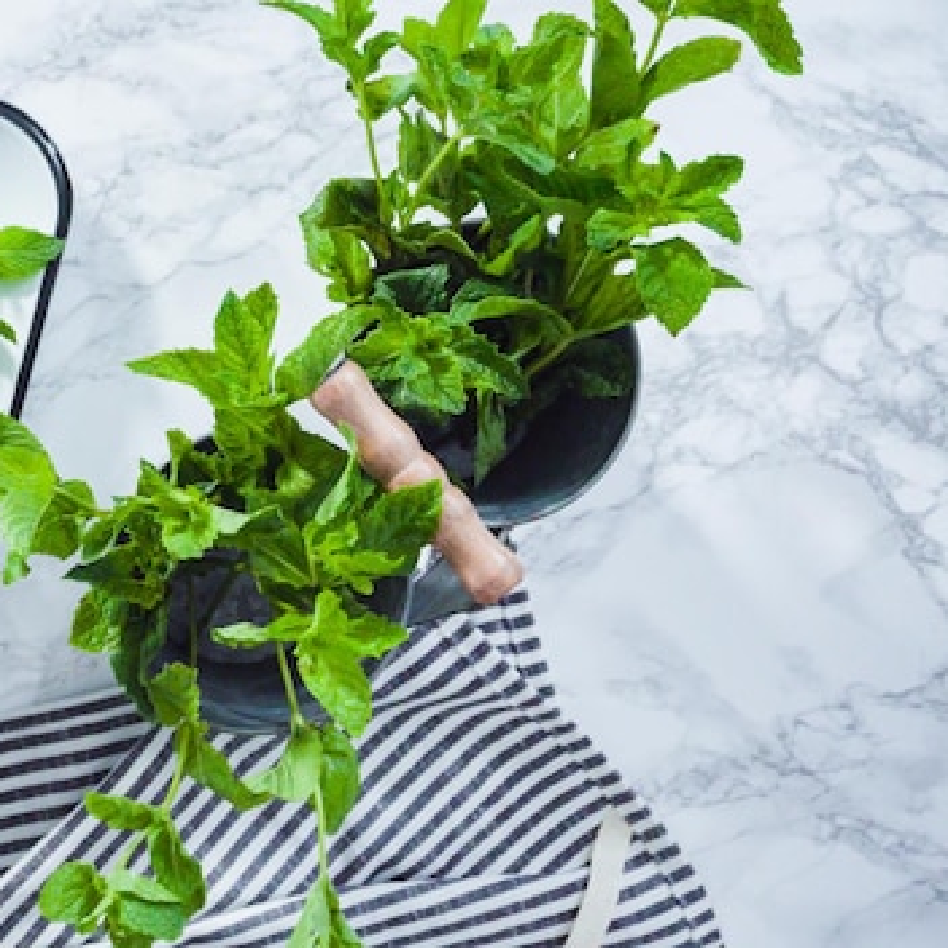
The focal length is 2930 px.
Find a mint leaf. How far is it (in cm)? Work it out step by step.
Pixel: (690, 65)
Endpoints: (642, 90), (739, 44)
Size in pixels = sqrt((739 - 642)^2 + (90 - 44)^2) = 107 px
Actual size: about 5.0 cm
Depth = focal length * actual size / size in pixels = 2930 * 5.0 / 107 = 136.9 cm
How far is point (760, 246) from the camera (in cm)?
181.2
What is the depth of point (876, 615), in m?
1.809
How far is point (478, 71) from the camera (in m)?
1.404
